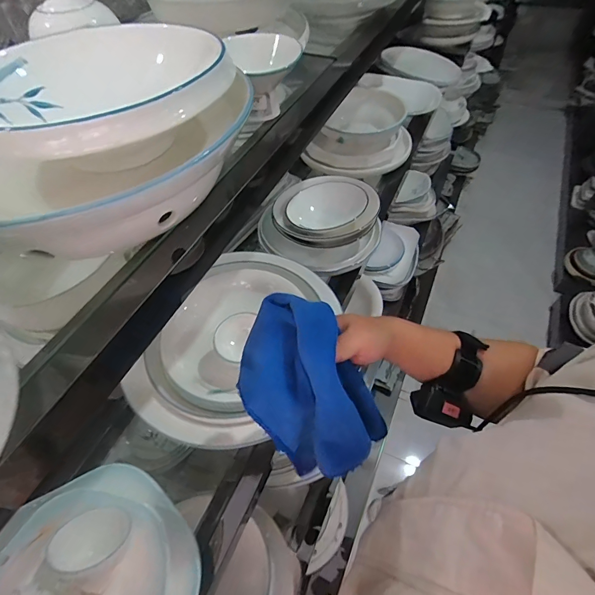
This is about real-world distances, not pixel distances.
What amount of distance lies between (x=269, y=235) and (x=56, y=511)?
0.587m

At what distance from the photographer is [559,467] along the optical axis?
0.226 m

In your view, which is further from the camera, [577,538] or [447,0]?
[447,0]

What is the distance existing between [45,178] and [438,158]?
54.82 inches

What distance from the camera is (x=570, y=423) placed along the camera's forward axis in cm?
24.9

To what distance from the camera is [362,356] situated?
1.202 feet

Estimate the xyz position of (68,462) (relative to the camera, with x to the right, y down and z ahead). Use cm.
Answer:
(-39.4, 28.4, 64.4)

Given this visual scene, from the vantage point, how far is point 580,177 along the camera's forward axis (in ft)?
7.350

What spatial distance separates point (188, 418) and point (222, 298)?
216 millimetres

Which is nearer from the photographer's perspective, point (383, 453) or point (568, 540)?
point (568, 540)

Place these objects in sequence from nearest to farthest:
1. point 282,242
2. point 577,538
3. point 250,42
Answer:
point 577,538 → point 250,42 → point 282,242

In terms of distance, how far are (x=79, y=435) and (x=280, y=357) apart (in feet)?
1.645

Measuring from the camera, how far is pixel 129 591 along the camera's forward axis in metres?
0.443

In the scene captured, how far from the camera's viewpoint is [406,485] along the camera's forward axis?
36.3 centimetres

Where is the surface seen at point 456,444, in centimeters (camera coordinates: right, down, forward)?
(14.2, 13.2, 33.6)

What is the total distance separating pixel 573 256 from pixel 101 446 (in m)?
2.058

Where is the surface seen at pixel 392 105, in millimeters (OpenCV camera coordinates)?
(265, -536, 1047)

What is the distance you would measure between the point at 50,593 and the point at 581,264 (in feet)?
7.112

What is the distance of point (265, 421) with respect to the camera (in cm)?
35.6

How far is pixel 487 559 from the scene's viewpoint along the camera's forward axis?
0.688 feet

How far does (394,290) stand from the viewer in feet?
3.738

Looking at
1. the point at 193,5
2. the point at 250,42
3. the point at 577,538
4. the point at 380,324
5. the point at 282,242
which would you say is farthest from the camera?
the point at 282,242

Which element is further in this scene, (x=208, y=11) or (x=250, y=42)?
(x=208, y=11)
